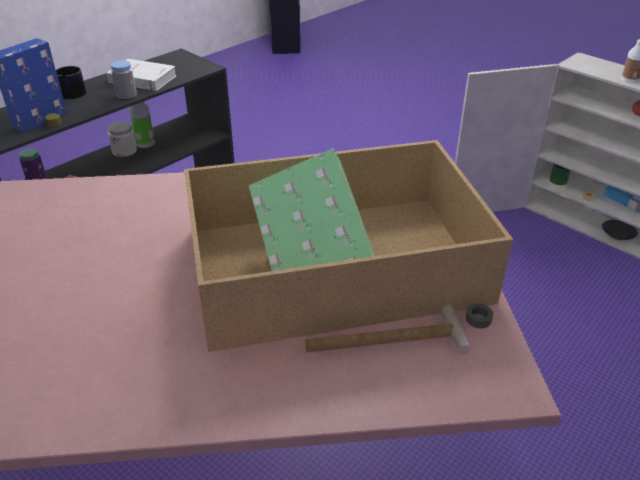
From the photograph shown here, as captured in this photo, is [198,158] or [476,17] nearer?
[198,158]

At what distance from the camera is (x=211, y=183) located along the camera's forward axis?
147.8 centimetres

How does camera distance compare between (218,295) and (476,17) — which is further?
(476,17)

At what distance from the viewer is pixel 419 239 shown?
4.997 feet

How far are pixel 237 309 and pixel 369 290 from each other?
0.253 metres

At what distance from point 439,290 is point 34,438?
2.552 feet

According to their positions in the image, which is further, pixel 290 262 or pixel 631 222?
pixel 631 222

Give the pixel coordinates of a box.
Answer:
(310, 215)

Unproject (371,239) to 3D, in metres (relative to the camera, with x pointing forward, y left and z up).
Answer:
(1.523, -0.121, 0.001)

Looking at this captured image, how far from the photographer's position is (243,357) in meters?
1.235

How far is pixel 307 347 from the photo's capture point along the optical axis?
1.229m

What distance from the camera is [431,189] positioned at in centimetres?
161.6

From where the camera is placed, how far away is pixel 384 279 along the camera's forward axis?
1237mm

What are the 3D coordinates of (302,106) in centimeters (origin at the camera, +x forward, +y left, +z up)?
(380.4, 10.2, 78.0)

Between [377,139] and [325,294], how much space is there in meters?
2.374

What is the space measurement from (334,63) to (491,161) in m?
1.858

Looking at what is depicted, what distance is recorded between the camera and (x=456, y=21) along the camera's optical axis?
4957mm

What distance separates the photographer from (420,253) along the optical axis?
3.994ft
